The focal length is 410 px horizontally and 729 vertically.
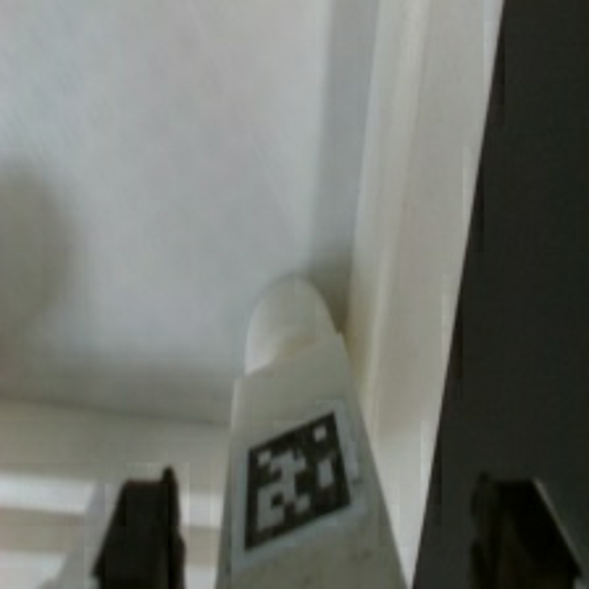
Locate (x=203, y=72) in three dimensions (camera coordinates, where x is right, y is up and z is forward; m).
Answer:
(-0.031, 0.040, 0.135)

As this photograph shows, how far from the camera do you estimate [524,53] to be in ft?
0.478

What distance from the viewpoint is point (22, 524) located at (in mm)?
137

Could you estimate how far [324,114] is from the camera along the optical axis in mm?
141

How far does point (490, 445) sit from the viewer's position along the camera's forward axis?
6.84 inches

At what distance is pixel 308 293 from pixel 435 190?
4.7cm

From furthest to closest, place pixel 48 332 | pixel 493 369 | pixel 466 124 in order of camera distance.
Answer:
pixel 493 369 → pixel 48 332 → pixel 466 124

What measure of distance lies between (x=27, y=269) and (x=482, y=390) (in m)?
0.170

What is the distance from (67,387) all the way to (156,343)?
0.033m

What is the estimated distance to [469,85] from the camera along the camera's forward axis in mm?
116

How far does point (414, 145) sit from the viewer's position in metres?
0.117

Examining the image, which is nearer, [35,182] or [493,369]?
[35,182]

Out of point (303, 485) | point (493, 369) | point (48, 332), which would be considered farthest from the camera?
point (493, 369)

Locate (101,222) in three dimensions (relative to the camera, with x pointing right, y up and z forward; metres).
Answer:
(-0.067, 0.013, 0.140)

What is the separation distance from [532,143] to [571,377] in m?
0.061

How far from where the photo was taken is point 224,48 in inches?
5.28

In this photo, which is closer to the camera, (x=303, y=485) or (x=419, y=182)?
(x=303, y=485)

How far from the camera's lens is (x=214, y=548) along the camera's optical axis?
14.4 cm

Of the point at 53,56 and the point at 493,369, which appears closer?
the point at 53,56

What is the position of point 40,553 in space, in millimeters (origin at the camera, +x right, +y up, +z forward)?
(-84, -48, 135)

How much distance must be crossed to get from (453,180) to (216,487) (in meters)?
0.092

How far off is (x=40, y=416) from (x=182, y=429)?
4.8 cm

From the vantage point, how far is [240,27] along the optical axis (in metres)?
0.133
